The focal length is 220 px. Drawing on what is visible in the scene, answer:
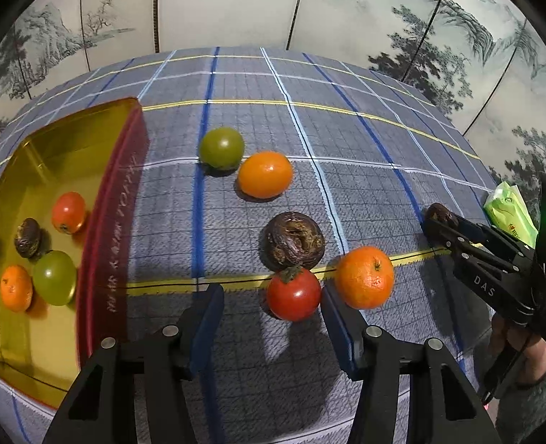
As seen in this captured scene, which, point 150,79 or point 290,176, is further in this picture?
point 150,79

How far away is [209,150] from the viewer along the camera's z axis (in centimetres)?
15.2

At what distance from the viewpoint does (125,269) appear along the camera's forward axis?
0.117 m

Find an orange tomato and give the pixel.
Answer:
[264,174]

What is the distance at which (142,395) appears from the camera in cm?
8.2

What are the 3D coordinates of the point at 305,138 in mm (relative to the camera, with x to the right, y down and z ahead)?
(35, -89, 219)

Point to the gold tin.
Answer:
(27,332)

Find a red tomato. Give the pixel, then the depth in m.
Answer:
(293,294), 0.103 m

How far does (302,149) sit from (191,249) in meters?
0.140

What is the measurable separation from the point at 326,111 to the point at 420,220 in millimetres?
180

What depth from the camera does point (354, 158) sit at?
0.216 m

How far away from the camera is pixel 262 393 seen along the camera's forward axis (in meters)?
0.098

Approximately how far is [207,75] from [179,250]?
0.293m

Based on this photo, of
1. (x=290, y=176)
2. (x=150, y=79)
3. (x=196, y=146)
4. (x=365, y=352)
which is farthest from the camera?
(x=150, y=79)

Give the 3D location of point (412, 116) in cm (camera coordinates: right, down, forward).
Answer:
(28.4, -21.8, 34.6)

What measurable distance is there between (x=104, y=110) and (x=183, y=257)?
16.7 centimetres

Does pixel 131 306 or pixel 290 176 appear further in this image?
pixel 290 176

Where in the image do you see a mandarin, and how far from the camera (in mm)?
(364, 276), 116 mm

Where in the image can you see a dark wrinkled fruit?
(294, 240)

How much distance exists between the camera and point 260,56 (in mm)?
366

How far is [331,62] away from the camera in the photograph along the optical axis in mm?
428

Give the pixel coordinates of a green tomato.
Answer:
(221, 148)

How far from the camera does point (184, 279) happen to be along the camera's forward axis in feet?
0.414
